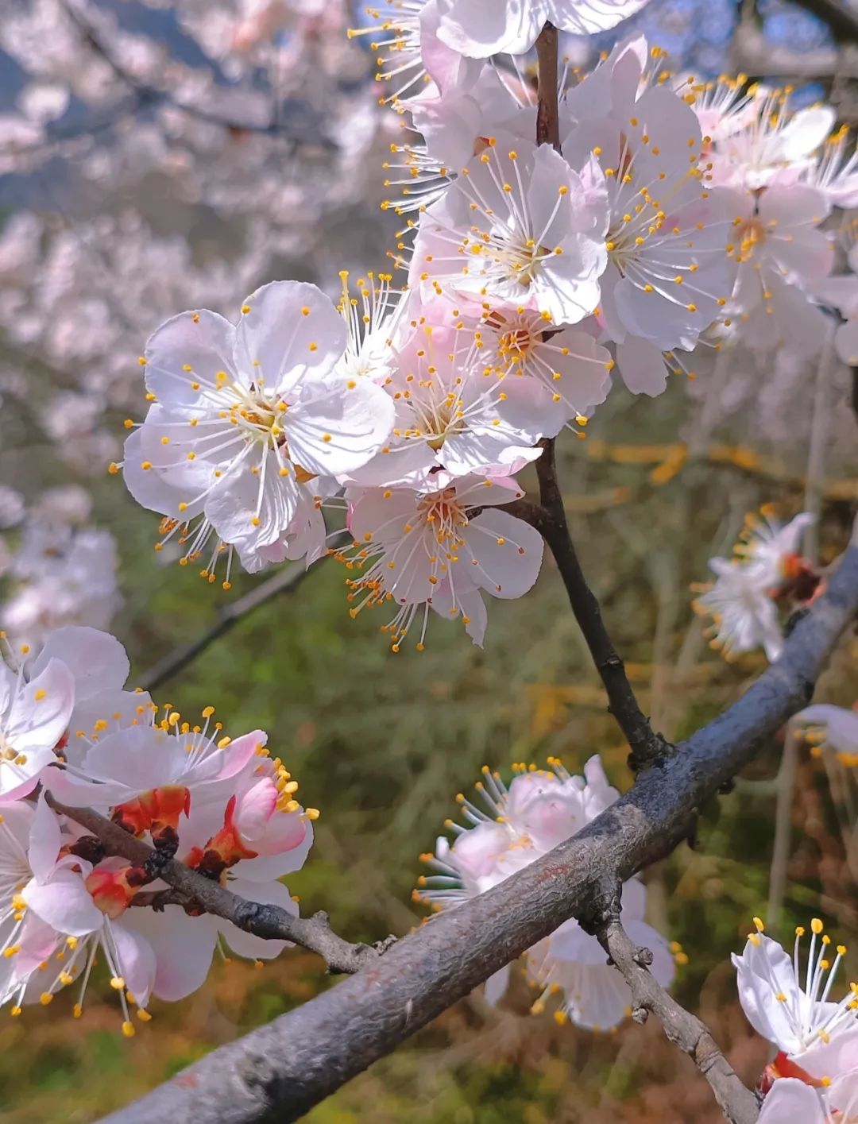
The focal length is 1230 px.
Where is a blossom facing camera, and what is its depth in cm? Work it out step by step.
Position in the image: (251, 422)
Endpoints: (183, 558), (322, 295)
Size in pixels = √((322 - 183)² + (558 - 295)²) = 297 px
Physical size ≈ 2.7 cm
Depth = focal length × physical size / size in pixels = 1230 × 2.7 / 297 = 11.2 cm
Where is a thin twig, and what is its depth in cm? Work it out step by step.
Position in the image: (555, 501)
Endpoints: (539, 35), (635, 766)
Size in pixels = √((635 - 539)² + (766 - 35)²) = 737 px
Physical size ≈ 7.0 cm
Depth = focal length × physical size / size in pixels = 1230 × 7.0 / 737 = 11.7 cm
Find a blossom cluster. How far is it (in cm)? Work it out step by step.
Position in the image: (522, 844)
Endpoints: (484, 768), (616, 1024)
Size in pixels = √((616 - 484)² + (1024 - 768)²) = 288 px
Physical size ≈ 3.3 cm
Depth = focal length × physical size / size in pixels = 1230 × 3.3 / 288 = 14.1 cm
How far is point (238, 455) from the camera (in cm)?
11.2
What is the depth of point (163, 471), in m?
0.113
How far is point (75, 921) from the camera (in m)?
0.098
